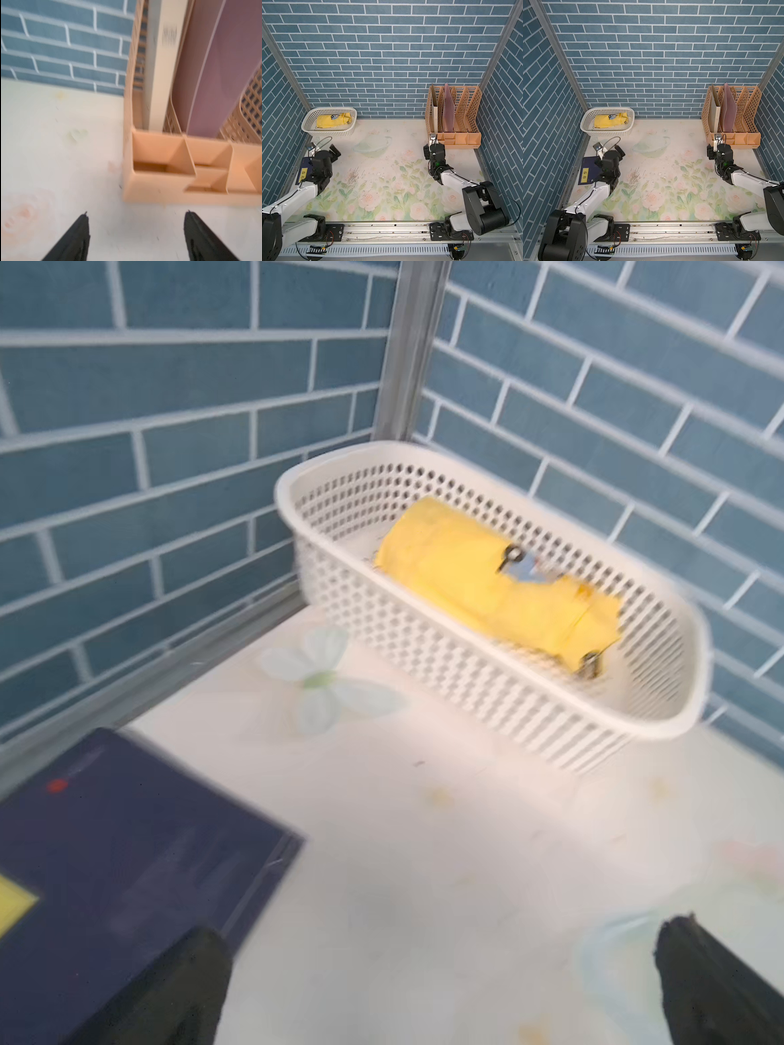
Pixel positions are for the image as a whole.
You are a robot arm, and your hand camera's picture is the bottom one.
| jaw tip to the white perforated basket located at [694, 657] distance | 335 millimetres. |
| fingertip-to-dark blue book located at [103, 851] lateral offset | Left by 171 millimetres. |
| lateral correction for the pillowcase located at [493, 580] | Right. |
